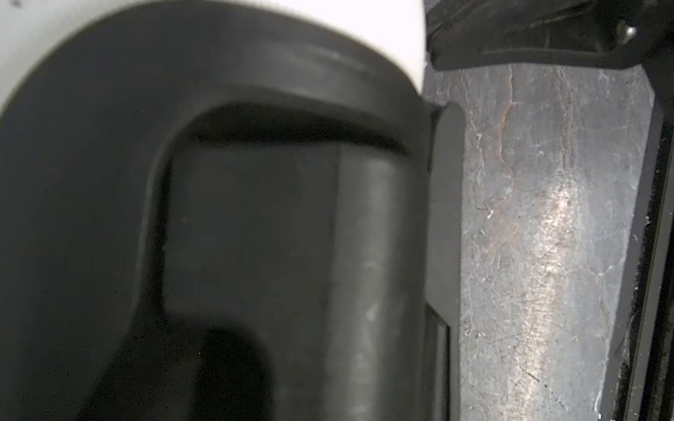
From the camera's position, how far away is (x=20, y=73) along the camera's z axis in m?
0.06

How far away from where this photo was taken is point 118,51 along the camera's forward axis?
6.2 centimetres

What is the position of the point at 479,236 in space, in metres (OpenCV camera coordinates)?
(0.097, 0.017, 0.300)

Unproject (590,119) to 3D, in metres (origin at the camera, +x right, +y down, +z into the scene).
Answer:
(0.176, -0.058, 0.310)

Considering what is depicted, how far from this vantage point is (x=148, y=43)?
62mm

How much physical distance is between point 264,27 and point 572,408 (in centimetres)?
31.3

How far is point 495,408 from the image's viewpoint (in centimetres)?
28.5

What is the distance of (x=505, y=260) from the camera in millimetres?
298

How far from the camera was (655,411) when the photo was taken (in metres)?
0.29

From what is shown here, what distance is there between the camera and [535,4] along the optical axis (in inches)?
4.66

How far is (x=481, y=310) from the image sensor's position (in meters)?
0.29

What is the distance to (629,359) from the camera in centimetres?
28.9

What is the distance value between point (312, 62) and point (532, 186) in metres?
0.28

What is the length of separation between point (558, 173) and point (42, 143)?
1.021ft

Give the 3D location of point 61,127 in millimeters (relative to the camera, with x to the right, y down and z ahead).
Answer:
(-37, -10, 61)
